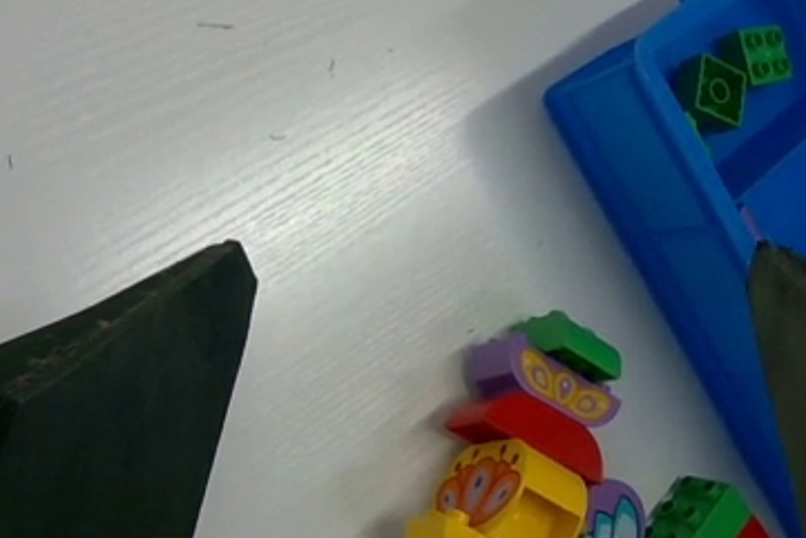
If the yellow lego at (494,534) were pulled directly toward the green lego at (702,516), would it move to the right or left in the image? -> Right.
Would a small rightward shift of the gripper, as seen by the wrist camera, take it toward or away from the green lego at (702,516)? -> Toward.
